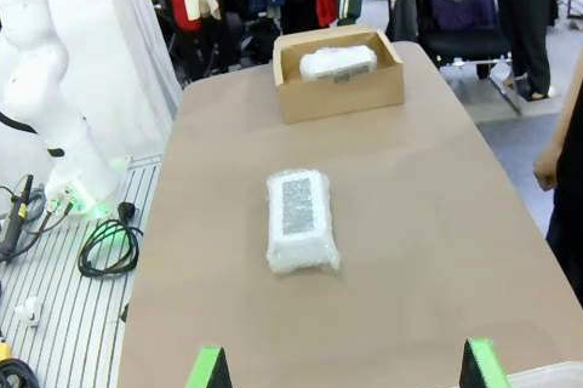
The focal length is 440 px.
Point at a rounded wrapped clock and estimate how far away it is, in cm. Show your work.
Position in the image: (338, 62)
Edges: (299, 66), (376, 60)
Apparent size = sqrt((376 - 299)**2 + (66 - 60)**2) = 77 px
True size ~ 15.6 cm
Distance = focal length * true size / apparent size = 440 * 15.6 / 77 = 89.1 cm
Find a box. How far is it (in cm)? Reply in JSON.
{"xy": [338, 96], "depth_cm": 81.5}
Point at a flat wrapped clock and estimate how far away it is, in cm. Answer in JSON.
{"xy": [302, 220], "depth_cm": 57.6}
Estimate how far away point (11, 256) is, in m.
0.859
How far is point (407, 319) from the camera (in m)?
0.518
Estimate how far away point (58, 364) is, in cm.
66.9
